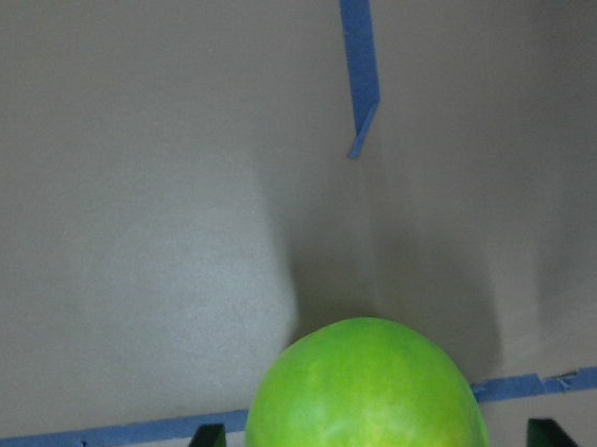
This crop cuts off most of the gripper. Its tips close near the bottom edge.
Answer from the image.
the blue tape grid at (357, 16) above/below tool axis (wrist cam):
5.3 inches up
the blue tape grid at (357, 16) offset left or right of the fingertips:
0.2 inches left
